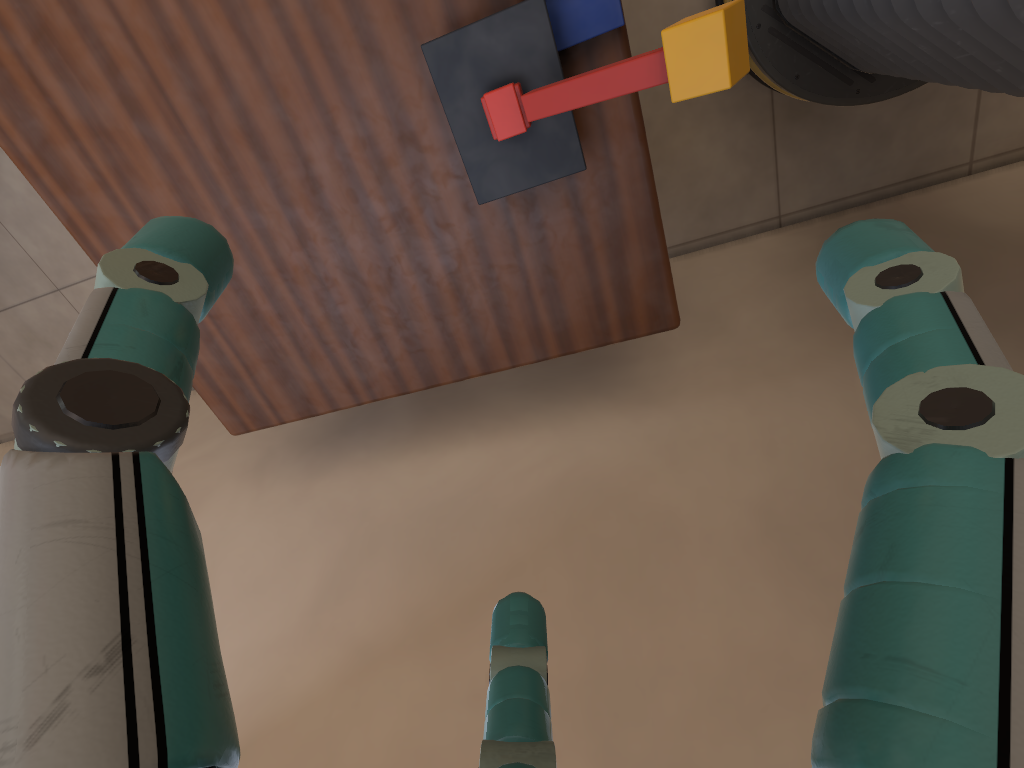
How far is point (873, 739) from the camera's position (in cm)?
4.5

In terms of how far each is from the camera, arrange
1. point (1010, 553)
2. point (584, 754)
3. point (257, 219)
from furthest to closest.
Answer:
point (257, 219)
point (584, 754)
point (1010, 553)

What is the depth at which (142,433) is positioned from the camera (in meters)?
0.07

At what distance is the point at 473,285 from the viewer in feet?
2.60

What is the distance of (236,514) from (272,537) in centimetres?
17.5

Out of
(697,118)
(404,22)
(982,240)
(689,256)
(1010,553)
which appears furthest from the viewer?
(689,256)

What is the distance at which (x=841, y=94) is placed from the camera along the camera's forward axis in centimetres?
105.3

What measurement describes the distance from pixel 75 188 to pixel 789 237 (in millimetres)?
1505

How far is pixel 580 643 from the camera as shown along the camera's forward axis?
0.67m

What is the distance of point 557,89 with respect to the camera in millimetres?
511

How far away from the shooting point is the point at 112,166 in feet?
2.42

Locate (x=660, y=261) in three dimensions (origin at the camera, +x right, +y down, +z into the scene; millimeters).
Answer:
(212, -175, 746)

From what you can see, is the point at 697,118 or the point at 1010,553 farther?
the point at 697,118

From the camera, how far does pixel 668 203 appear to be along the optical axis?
143.9 centimetres

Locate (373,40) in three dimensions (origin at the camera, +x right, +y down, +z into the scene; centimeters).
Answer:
(-16.5, -41.0, 62.4)

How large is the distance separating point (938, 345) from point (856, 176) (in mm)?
1625

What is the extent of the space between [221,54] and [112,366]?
0.77 metres

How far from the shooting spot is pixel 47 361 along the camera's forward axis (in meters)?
1.95

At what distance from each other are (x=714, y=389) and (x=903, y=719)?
39.48 inches

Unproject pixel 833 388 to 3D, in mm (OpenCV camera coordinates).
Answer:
(544, 8, 886)

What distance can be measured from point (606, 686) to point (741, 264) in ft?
3.60

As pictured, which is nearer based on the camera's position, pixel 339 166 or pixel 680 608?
pixel 680 608

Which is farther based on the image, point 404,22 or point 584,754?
point 404,22
